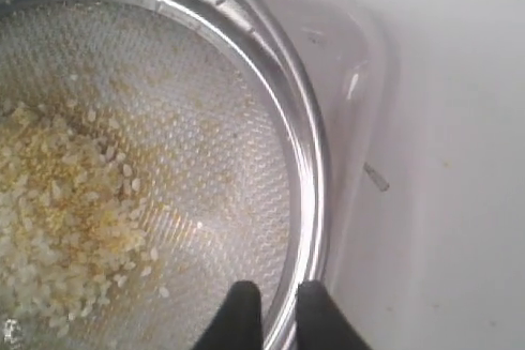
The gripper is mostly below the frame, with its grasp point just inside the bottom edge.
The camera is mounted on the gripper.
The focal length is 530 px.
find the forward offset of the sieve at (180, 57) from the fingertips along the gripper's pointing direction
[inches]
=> Around 4.8in
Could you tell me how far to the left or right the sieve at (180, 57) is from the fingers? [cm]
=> Left by 3.5cm
